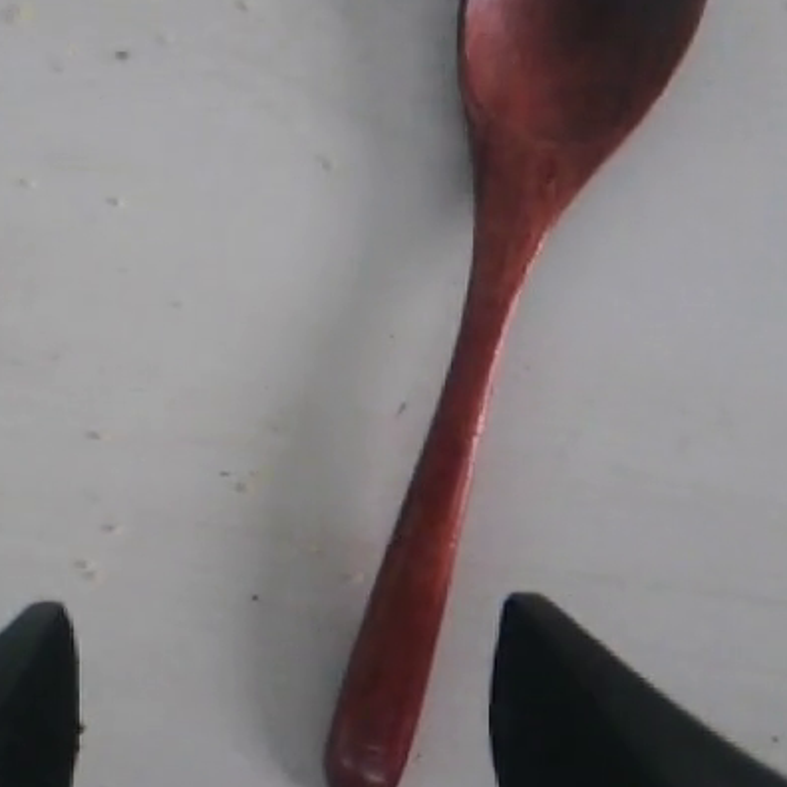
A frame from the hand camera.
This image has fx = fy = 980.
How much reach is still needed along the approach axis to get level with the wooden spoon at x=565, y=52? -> About 83 millimetres.
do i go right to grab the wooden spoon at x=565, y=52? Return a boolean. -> True
